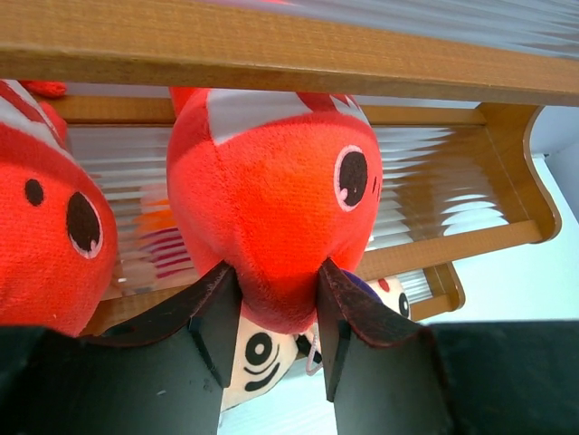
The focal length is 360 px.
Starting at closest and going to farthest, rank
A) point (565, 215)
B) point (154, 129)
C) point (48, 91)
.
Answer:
1. point (48, 91)
2. point (154, 129)
3. point (565, 215)

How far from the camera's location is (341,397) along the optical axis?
0.234 feet

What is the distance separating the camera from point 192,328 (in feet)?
0.252

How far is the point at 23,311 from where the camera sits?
10.0cm

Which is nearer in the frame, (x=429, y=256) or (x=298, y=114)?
(x=298, y=114)

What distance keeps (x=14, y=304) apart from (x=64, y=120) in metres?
0.138

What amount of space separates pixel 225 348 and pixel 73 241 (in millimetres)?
61

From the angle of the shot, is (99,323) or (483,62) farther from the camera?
(99,323)

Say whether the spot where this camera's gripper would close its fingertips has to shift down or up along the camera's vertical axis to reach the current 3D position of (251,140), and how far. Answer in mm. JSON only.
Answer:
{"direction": "up", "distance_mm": 43}

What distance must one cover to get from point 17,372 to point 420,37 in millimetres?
132

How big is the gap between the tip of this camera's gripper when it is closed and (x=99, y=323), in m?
0.093

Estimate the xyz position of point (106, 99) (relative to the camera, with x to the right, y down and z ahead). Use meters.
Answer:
(-0.112, -0.074, 0.211)

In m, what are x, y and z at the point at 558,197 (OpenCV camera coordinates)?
(0.490, -0.047, 0.643)

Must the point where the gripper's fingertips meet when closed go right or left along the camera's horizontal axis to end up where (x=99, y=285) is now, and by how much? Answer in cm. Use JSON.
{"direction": "left", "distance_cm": 6.7}

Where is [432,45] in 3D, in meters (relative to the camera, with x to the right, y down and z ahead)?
(0.048, -0.060, 0.118)

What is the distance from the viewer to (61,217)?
111 millimetres

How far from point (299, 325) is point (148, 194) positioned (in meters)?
0.175

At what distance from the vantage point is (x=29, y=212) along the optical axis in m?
0.100

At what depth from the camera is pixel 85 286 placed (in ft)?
0.400

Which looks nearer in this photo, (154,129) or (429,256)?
(154,129)

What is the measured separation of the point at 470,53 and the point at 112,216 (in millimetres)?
155

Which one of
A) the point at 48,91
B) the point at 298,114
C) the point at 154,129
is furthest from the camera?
the point at 154,129

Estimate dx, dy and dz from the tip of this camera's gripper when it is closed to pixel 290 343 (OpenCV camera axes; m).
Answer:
(0.005, 0.073, 0.111)

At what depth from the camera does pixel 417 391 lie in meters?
0.039

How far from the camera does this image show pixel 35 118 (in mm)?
118

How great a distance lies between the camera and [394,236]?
1.448 feet

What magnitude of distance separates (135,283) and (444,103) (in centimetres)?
32.0
